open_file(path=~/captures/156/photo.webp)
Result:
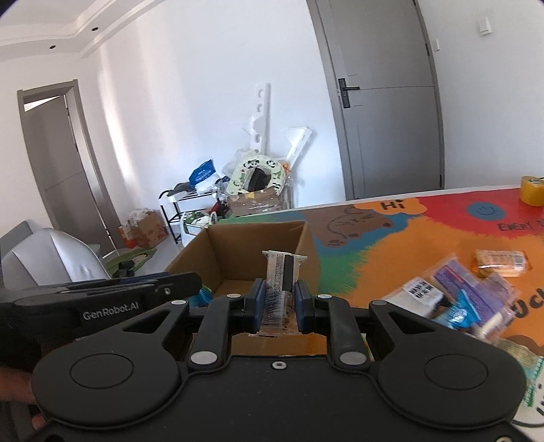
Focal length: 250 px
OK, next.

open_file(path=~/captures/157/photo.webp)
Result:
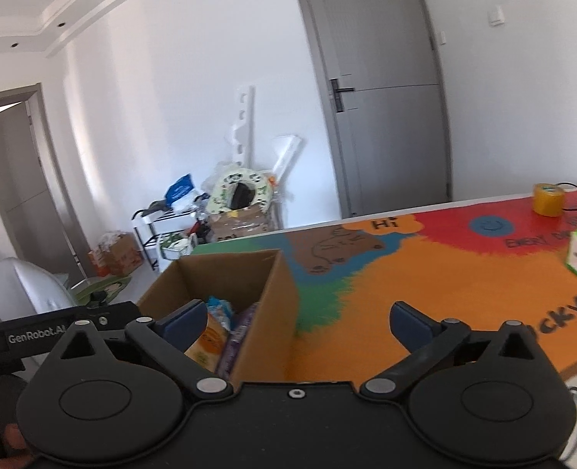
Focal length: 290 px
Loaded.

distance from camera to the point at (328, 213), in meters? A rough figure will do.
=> The distance between the camera and the point at (328, 213) comes out to 2.1 metres.
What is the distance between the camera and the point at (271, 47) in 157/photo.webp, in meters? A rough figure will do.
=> The point at (271, 47) in 157/photo.webp appears at a camera distance of 1.6 metres.
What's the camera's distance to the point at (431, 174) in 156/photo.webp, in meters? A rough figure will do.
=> The depth of the point at (431, 174) in 156/photo.webp is 1.8 metres.
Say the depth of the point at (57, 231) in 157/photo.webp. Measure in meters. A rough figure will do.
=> The camera is separated from the point at (57, 231) in 157/photo.webp by 2.1 metres.
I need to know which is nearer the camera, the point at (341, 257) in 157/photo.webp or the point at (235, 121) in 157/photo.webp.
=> Of the point at (235, 121) in 157/photo.webp and the point at (341, 257) in 157/photo.webp, the one nearer the lens is the point at (341, 257) in 157/photo.webp.
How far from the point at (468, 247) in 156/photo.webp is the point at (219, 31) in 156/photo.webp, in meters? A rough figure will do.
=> The direct distance between the point at (219, 31) in 156/photo.webp and the point at (468, 247) in 156/photo.webp works out to 2.1 metres.
